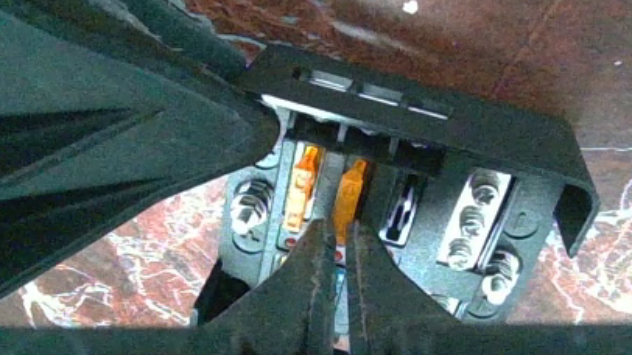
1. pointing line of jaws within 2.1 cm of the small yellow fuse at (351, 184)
Yes.
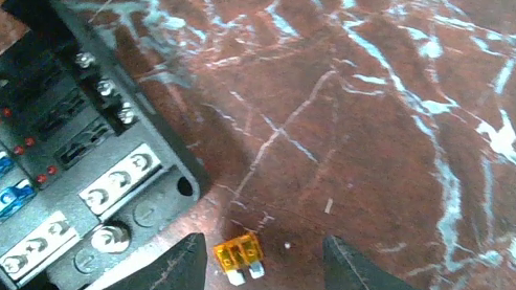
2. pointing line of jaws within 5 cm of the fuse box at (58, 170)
No.
